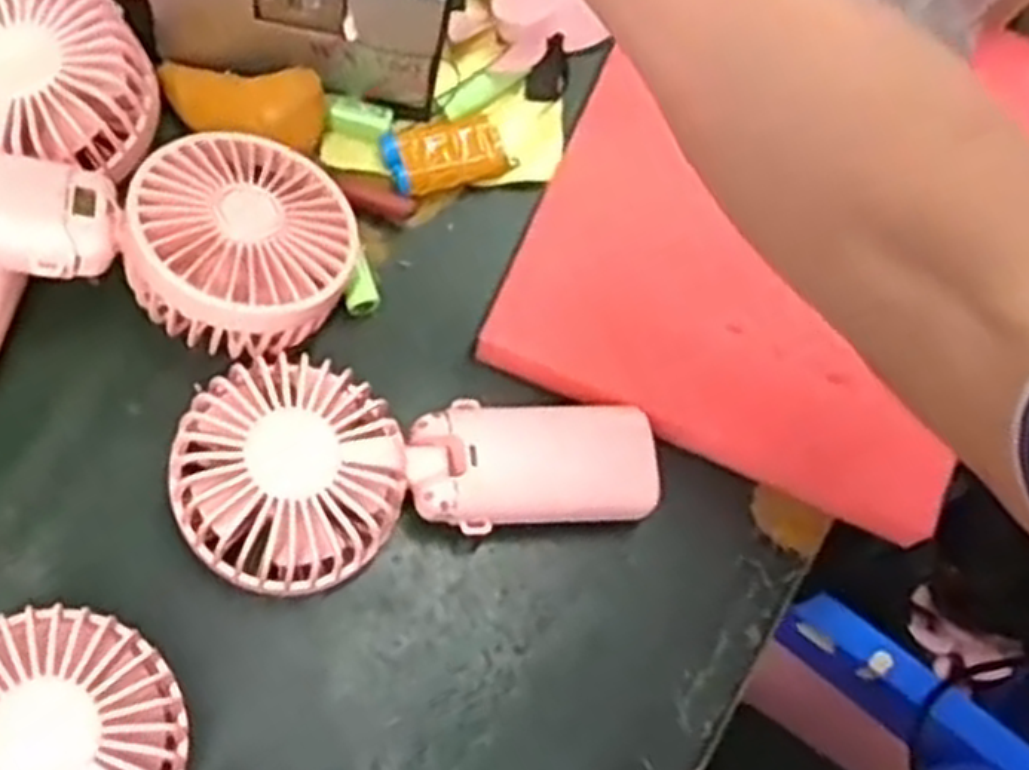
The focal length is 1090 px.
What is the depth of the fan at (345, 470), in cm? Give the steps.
Endpoints: (168, 505), (641, 410)
Physical span ≈ 18.3 cm
Apparent span = sqrt((641 - 168)^2 + (505 - 410)^2) = 482 px
Depth = focal length * physical span / apparent span = 1090 * 18.3 / 482 = 41.4 cm
